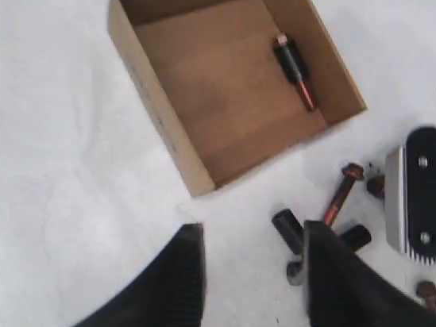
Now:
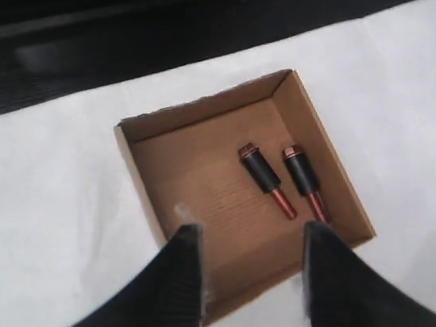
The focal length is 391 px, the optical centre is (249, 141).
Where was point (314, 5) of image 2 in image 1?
out of view
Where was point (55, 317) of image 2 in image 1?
[58, 193]
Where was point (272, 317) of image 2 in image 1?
[269, 194]
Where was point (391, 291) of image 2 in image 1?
on the gripper
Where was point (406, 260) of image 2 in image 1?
[386, 146]
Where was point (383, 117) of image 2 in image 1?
[364, 17]
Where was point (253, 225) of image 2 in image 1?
[248, 111]
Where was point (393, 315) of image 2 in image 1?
on the gripper
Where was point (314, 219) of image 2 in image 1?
[304, 108]
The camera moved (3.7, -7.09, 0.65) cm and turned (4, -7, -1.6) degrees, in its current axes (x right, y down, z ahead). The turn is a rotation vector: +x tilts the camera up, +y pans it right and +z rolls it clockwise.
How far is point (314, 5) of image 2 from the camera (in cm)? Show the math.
In image 1: out of view, so can't triangulate
Depth by eye ≈ 40.1 cm
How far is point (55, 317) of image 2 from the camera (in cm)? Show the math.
In image 1: (58, 193)
Lens distortion: small
Corrected for the turn = (58, 193) rotated by (-4, 7, 1.6) degrees = (111, 213)
Parallax in y = 213 − 317 = -104 px
Pixels from centre = 213 − 141 = 72 px
Depth = (focal length × move down − pixels from centre × move ahead) ÷ parallax = (391 × (-7.09) − 72 × 0.65) ÷ (-104) = (-2772.19 − 46.8) ÷ (-104) = -2818.99 ÷ (-104) = 27.1 cm
